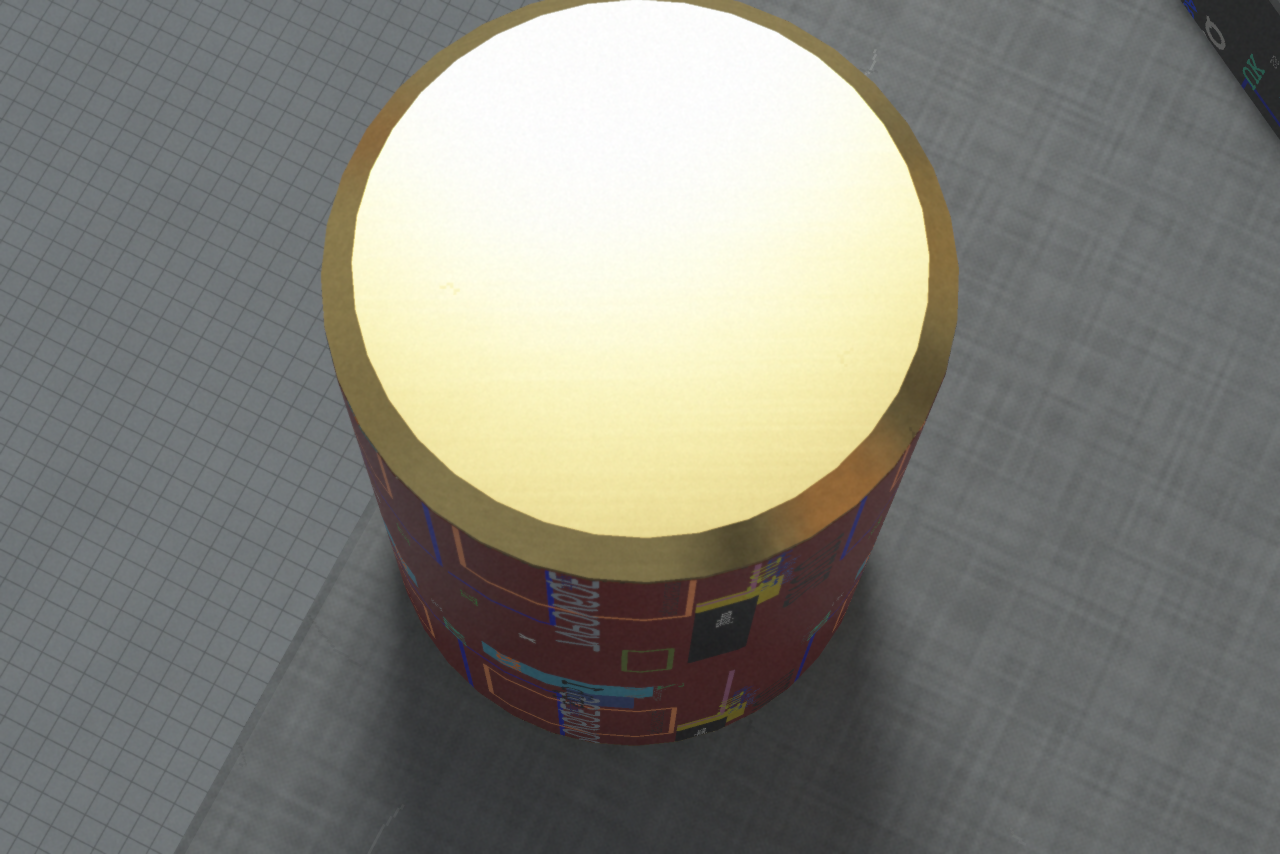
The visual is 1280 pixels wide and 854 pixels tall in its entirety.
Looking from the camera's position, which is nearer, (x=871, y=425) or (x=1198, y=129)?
(x=871, y=425)

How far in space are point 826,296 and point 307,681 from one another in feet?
0.436

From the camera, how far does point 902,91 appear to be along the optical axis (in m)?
0.400

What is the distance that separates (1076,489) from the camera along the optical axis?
378 mm

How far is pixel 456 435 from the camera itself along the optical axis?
10.41 inches

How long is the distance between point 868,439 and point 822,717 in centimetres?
11.0

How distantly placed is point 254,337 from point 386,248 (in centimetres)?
89.9

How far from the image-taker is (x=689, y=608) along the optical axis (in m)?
0.278

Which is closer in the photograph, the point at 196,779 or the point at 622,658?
the point at 622,658

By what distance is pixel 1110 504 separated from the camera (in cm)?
37.8

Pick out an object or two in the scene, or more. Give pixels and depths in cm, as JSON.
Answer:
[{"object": "can", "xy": [637, 352], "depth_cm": 26.8}]

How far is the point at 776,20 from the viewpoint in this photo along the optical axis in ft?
0.932

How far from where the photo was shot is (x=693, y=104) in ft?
0.910

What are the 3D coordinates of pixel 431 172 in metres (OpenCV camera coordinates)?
(-0.024, -0.029, 0.274)

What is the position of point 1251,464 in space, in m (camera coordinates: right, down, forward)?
(0.098, 0.006, 0.380)

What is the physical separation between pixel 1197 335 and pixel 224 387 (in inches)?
32.08

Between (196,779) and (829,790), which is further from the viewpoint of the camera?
(196,779)

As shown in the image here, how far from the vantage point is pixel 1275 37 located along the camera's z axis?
38.1cm
